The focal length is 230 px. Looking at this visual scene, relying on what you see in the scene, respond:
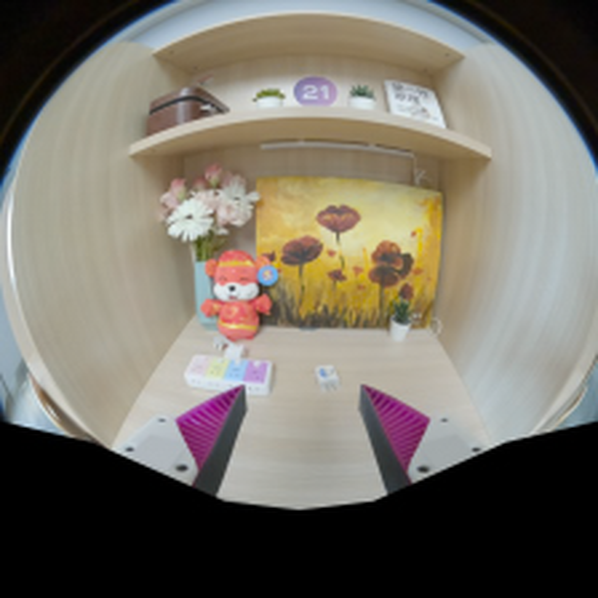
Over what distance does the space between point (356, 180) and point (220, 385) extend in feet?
1.854

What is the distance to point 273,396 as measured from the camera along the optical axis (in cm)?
43.8

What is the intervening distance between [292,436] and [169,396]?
0.276 metres

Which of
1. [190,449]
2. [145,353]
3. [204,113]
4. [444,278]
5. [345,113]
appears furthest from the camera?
[444,278]

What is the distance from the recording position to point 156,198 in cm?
45.8

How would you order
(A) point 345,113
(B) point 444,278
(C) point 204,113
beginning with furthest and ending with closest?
(B) point 444,278 > (C) point 204,113 > (A) point 345,113

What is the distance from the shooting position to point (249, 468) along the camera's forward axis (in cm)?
29.3

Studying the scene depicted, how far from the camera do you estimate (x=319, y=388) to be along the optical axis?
457 mm

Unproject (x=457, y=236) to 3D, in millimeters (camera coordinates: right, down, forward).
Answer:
(392, -153, 465)

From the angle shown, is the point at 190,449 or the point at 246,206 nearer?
the point at 190,449

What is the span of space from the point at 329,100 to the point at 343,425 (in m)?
0.646

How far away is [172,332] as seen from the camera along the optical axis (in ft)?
1.909

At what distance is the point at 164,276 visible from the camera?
0.540 m

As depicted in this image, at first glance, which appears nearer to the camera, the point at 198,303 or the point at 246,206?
the point at 246,206

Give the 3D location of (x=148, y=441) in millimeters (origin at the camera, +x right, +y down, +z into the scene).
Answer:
(-67, 63, 70)

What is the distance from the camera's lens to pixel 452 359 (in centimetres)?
48.6

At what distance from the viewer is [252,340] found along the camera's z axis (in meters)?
0.602

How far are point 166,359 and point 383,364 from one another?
1.771 feet

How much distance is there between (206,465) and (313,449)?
0.323 metres

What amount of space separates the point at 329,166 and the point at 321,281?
0.309 metres

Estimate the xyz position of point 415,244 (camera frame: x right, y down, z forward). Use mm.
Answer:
(303, -141, 548)

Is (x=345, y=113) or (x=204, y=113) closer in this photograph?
(x=345, y=113)

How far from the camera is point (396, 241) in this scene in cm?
55.3
